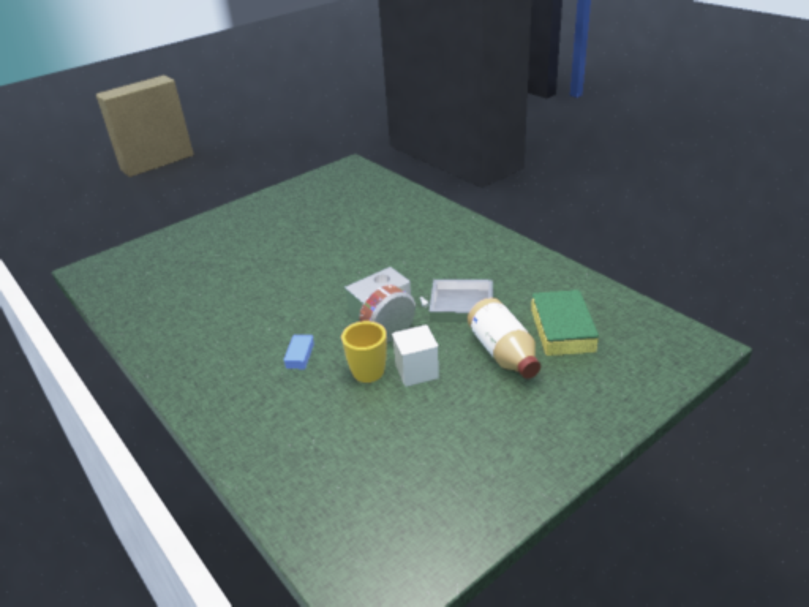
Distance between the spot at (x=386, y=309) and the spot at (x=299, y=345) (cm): 14.5
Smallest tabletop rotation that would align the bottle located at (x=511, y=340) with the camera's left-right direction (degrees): 68
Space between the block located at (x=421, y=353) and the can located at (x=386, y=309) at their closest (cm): 4.3
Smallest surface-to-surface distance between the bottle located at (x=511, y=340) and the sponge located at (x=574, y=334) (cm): 2.2
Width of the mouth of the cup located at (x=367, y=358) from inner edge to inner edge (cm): 5.4
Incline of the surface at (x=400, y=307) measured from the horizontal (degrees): 90
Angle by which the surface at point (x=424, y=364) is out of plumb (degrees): 0
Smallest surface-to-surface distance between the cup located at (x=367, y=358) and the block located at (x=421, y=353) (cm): 1.1
